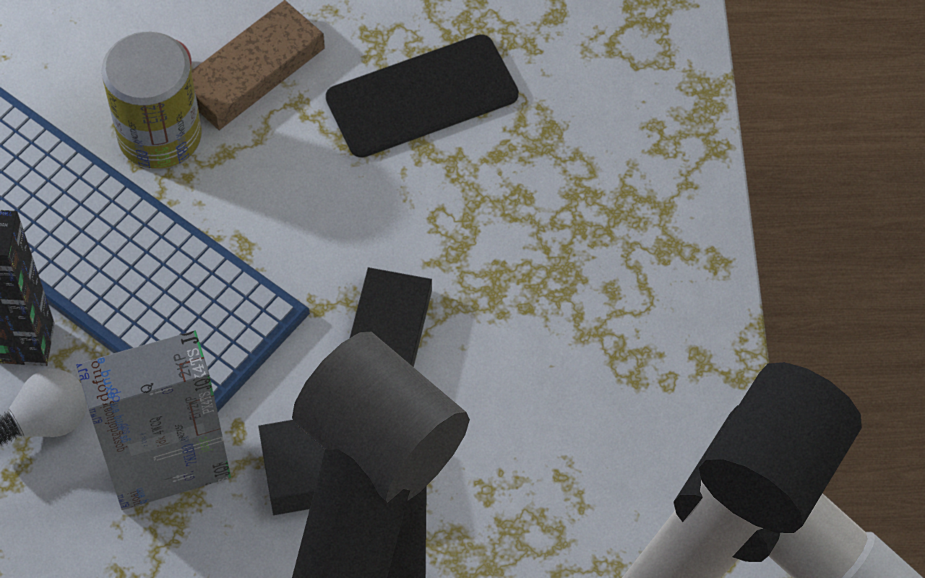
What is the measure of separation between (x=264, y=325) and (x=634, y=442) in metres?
0.322

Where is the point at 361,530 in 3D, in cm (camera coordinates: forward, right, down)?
(115.0, -5.3, 12.7)

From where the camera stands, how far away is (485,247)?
188.3 centimetres

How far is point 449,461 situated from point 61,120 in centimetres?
47.6

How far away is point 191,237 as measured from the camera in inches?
73.61

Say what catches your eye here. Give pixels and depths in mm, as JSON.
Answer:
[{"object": "can", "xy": [152, 100], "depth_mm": 1824}, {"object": "phone", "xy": [421, 95], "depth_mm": 1948}]

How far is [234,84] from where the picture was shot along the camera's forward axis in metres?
1.932

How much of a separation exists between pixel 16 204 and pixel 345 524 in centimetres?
82.1

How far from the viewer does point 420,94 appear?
194.8 cm

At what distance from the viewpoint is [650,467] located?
1785mm

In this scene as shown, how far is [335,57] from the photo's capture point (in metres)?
1.977

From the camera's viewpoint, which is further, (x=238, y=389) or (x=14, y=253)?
(x=238, y=389)

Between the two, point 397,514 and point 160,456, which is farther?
point 160,456

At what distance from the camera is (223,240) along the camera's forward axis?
1.884 m

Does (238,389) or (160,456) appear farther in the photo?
(238,389)

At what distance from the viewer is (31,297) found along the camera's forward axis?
1.749m

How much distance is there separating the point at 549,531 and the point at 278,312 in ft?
0.961

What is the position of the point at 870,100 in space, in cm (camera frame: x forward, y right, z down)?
(270.9, 50.3, -23.2)
